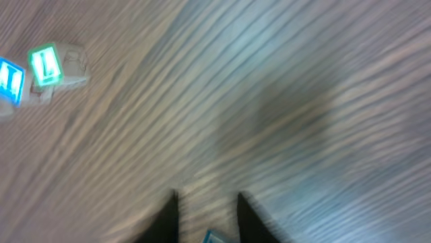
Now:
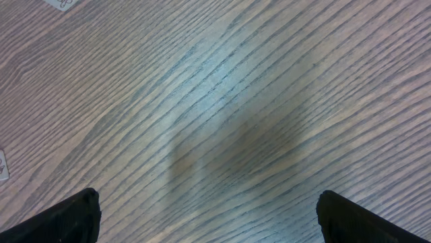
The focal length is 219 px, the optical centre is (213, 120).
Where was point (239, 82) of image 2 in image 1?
out of view
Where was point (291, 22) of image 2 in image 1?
out of view
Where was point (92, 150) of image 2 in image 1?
[178, 40]
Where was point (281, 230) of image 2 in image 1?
[417, 123]
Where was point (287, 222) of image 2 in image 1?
[428, 112]
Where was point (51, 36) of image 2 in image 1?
out of view
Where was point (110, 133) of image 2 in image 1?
[199, 17]
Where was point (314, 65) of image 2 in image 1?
out of view
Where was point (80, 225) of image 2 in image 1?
on the gripper
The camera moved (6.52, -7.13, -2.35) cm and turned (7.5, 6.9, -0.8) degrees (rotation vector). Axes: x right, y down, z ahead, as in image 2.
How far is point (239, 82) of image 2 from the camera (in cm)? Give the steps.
Match in image 1: out of view, so can't triangulate
Estimated depth ≈ 18.9 cm
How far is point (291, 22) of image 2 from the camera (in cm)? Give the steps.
Match in image 1: out of view, so can't triangulate
Estimated depth ≈ 18.2 cm
